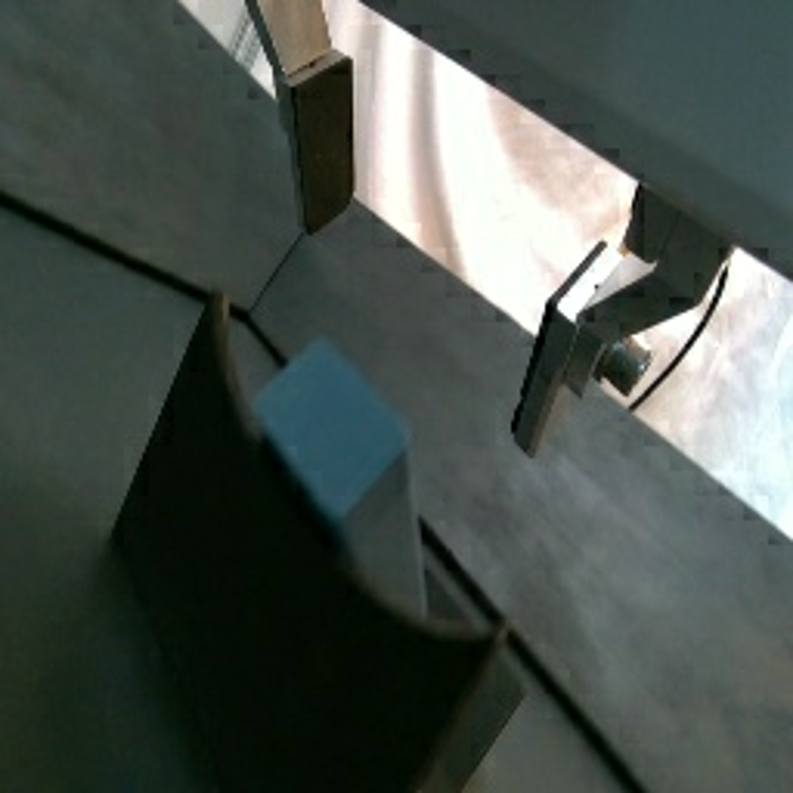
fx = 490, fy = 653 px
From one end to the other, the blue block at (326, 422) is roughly 4.0 cm.
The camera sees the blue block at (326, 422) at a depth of 12.8 cm.
